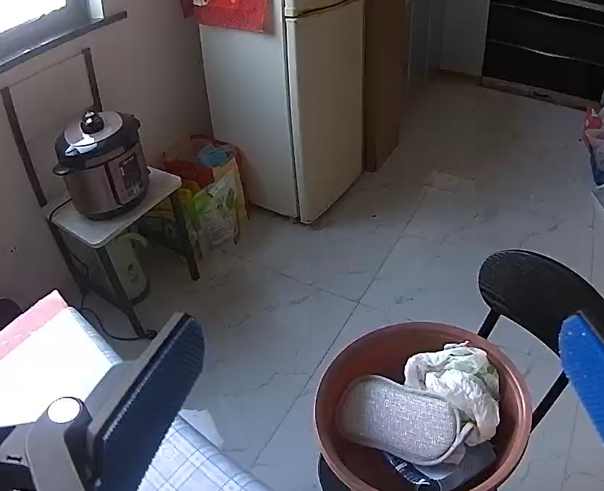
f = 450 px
What depth does the camera see point column 349, row 386 at? 0.560 metres
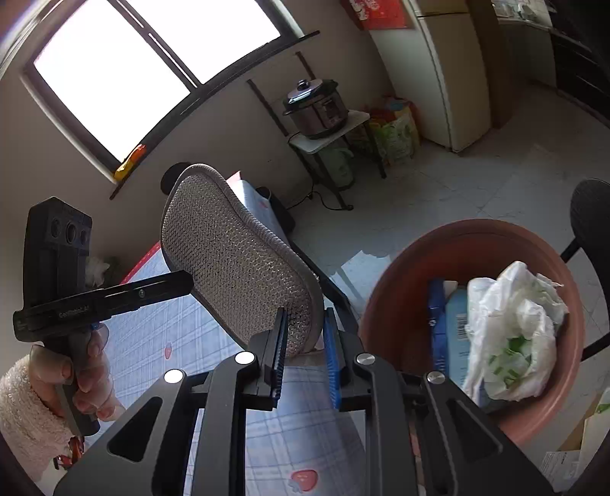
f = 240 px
What depth does the camera see point column 228, row 260 at? 0.153 metres
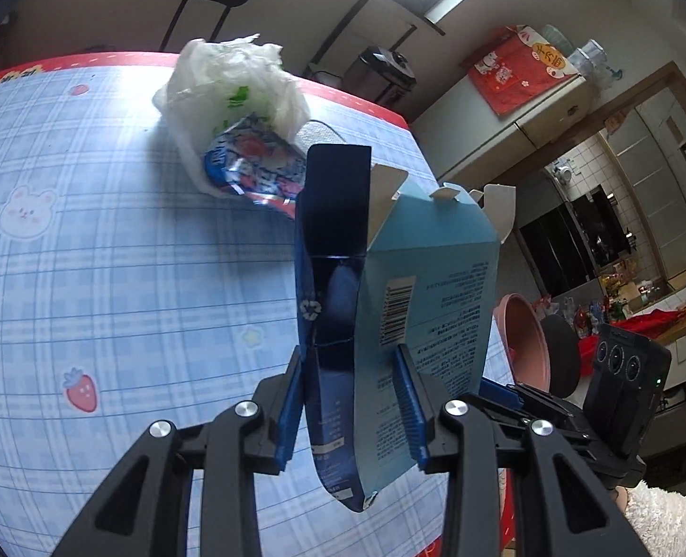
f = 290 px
What depth does the camera see point column 552, row 256 at? 2.669 metres
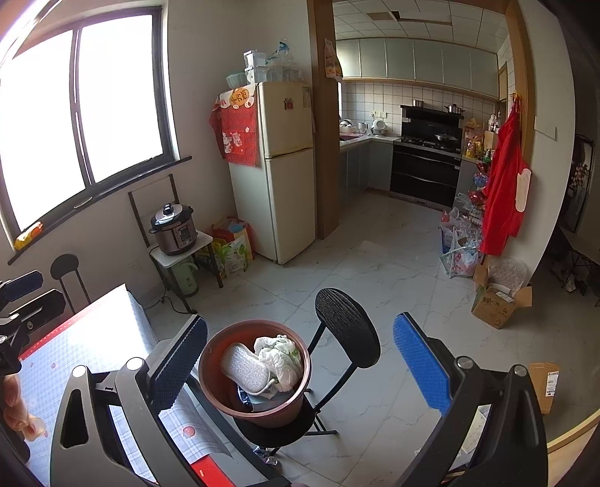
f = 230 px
What depth does the camera see point column 389, row 196 at? 2.948 metres
